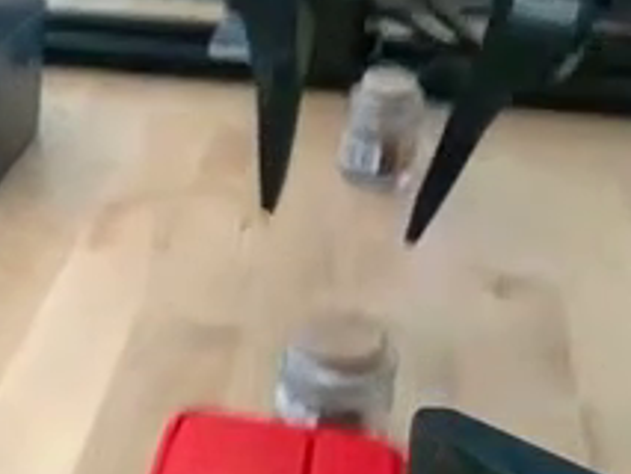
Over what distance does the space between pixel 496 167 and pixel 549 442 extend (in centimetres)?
24.0

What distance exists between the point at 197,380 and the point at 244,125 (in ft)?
0.85

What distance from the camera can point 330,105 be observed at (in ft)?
2.17

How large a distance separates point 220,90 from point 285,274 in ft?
0.75

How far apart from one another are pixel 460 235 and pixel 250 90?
21.3cm

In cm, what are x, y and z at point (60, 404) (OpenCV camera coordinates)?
(-10.3, 6.8, 37.7)

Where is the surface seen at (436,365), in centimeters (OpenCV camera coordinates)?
(4.9, 5.6, 43.0)

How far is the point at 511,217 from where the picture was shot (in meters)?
0.56

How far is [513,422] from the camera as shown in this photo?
1.329 feet

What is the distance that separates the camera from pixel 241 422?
0.862 ft

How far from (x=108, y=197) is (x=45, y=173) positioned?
0.05 m

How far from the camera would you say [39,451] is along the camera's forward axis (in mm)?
353

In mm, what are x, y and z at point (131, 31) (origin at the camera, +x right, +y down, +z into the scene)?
(-139, -155, 720)

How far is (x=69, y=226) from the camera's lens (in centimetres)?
49.9

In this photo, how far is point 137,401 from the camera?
38.5 cm

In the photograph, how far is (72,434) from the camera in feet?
1.20

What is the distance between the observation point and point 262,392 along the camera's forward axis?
40.1 centimetres
